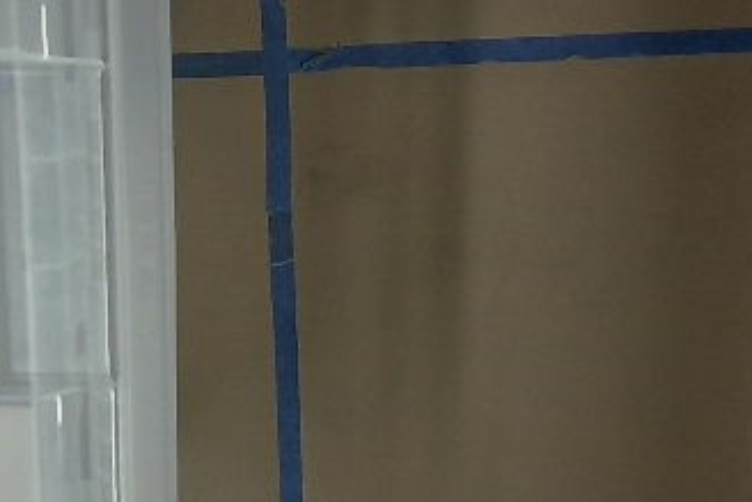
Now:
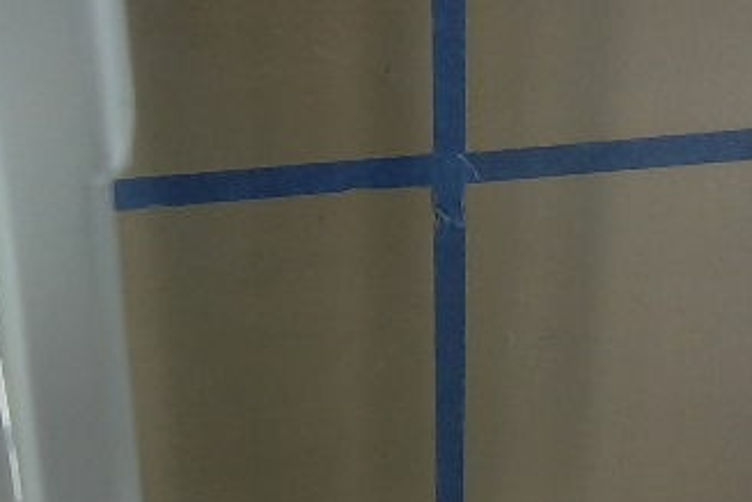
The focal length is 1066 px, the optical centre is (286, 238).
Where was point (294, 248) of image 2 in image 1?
[732, 95]
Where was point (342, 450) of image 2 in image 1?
[751, 269]
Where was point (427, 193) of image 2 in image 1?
out of view
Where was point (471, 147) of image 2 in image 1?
out of view
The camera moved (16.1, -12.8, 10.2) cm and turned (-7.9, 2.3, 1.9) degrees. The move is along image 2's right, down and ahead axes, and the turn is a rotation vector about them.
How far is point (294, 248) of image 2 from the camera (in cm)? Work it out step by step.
In image 1: (732, 95)
Lens distortion: small
With the camera's turn undone = (732, 95) rotated by (7.9, -2.3, -1.9) degrees = (687, -69)
Parallax in x = 687 - 294 = 393 px
Pixels from centre = 687 - 286 = 401 px
Depth = (focal length * move right - pixels from centre * move ahead) / parallax = (1066 * 16.1 - 401 * 10.2) / 393 = (17162.6 - 4090.2) / 393 = 13072.4 / 393 = 33.3 cm
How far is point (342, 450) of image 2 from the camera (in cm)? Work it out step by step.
In image 1: (751, 269)
Lens distortion: small
With the camera's turn undone = (751, 269) rotated by (7.9, -2.3, -1.9) degrees = (702, 108)
Parallax in x = 702 - 342 = 360 px
Pixels from centre = 702 - 286 = 416 px
Depth = (focal length * move right - pixels from centre * move ahead) / parallax = (1066 * 16.1 - 416 * 10.2) / 360 = (17162.6 - 4243.2) / 360 = 12919.4 / 360 = 35.9 cm
